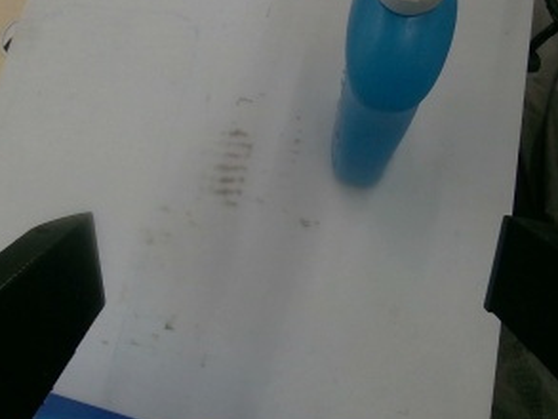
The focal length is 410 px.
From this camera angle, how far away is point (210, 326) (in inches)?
13.44

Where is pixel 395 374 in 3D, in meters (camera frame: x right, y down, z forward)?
(0.090, 0.128, 0.325)

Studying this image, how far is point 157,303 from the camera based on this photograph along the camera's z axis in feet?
1.144

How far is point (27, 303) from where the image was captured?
0.067 meters

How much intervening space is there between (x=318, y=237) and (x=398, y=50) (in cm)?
18.2

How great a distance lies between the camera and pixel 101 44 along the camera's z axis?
0.414m

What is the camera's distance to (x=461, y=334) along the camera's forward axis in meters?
0.329

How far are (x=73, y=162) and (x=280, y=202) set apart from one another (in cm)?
20.4

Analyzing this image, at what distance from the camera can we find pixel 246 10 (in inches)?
16.18

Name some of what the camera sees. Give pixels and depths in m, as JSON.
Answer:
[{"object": "bottle", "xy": [389, 92], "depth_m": 0.216}]

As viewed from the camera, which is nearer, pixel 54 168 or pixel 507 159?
pixel 507 159

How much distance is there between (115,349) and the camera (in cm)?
34.2

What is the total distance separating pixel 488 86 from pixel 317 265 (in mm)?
219

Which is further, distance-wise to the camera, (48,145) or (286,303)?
(48,145)

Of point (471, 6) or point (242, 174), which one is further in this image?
point (471, 6)

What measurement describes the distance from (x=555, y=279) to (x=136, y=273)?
1.094 feet

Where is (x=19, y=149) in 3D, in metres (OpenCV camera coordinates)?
(-0.257, -0.060, 0.393)

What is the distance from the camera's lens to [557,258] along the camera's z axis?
0.074m
